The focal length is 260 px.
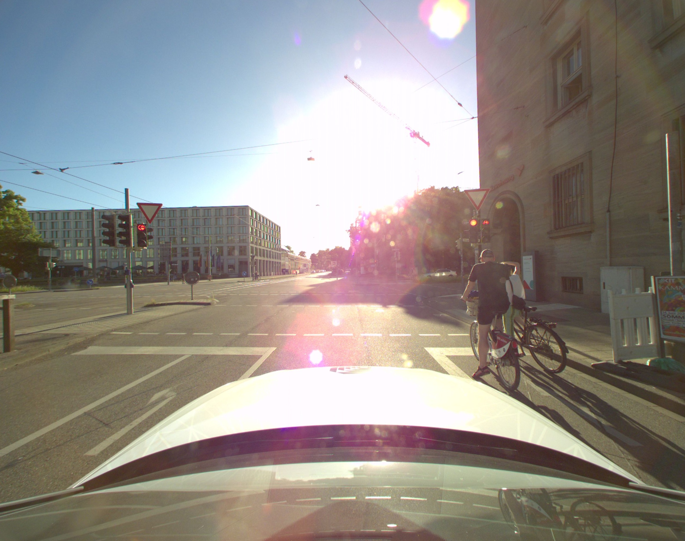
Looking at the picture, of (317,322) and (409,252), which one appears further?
(409,252)

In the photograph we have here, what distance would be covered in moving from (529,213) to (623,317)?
8.29m

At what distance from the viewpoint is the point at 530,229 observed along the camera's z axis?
34.7 feet

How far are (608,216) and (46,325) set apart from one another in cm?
1684

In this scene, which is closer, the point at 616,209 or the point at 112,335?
the point at 112,335

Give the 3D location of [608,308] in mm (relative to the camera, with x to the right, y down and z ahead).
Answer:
(3738, 553, 3667)

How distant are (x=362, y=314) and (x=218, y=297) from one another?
400 inches

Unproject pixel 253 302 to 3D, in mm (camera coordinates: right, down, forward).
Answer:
(-4532, 1620, 12377)

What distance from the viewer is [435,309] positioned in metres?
10.2

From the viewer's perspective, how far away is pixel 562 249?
899 cm

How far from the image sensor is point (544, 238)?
985 centimetres

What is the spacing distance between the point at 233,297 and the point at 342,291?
284 inches

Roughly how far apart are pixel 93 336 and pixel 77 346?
918 mm

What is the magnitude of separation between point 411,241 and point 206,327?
37366 millimetres

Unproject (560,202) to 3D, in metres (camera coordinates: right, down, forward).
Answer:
(7.56, -2.33, 9.07)

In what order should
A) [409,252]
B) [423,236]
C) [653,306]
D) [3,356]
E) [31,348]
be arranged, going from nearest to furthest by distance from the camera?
[653,306] → [3,356] → [31,348] → [423,236] → [409,252]

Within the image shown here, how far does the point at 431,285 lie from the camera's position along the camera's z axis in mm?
22122

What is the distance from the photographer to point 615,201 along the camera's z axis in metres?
7.15

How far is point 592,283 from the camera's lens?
789 centimetres

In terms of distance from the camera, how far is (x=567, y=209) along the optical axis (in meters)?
8.78

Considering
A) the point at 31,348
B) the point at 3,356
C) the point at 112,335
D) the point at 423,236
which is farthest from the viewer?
the point at 423,236

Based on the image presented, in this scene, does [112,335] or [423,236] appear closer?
[112,335]

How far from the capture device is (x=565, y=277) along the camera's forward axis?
9.00m
